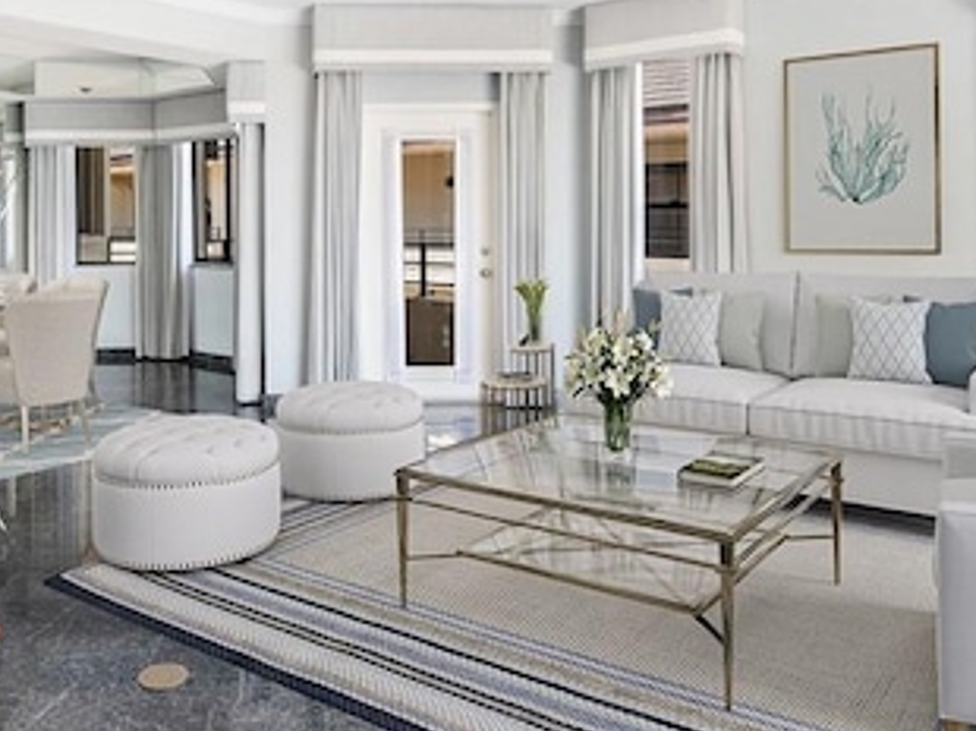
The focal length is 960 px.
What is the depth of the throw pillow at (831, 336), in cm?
464.8
